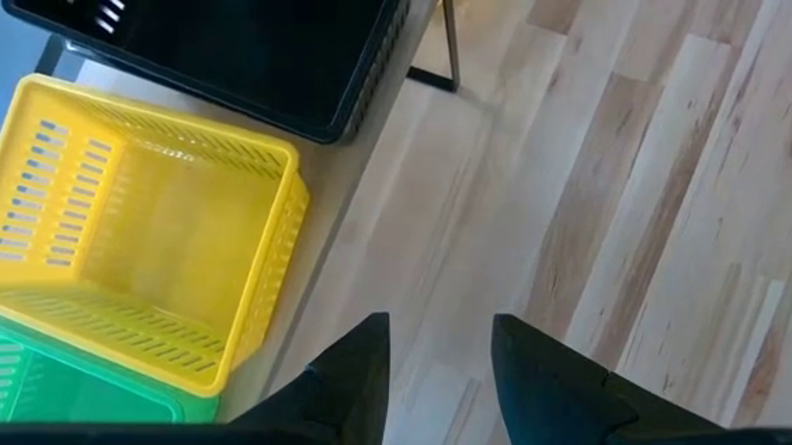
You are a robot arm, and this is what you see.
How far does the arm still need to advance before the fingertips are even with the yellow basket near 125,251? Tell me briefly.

16.3 cm more.

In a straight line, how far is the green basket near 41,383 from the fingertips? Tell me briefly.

The fingertips are 30.0 cm from the green basket near 41,383.

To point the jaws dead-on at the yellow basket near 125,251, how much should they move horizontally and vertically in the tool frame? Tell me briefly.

The gripper should go 18.3 cm left and 3.6 cm down.

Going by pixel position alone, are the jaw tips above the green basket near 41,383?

Yes.

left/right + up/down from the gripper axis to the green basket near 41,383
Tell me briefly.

The gripper should go 23.9 cm left and 11.5 cm down.

